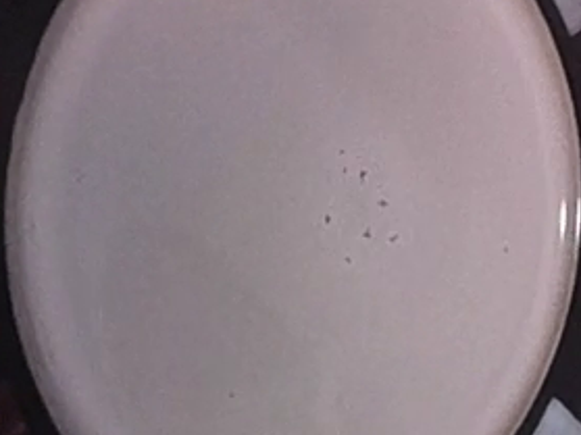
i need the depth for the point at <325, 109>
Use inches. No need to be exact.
7 inches
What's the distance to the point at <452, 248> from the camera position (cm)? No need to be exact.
19 centimetres
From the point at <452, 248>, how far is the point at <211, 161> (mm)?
73 millimetres
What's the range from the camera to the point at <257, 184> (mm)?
160 millimetres
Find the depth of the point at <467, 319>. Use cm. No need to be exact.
20 centimetres
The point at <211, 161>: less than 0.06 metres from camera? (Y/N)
N
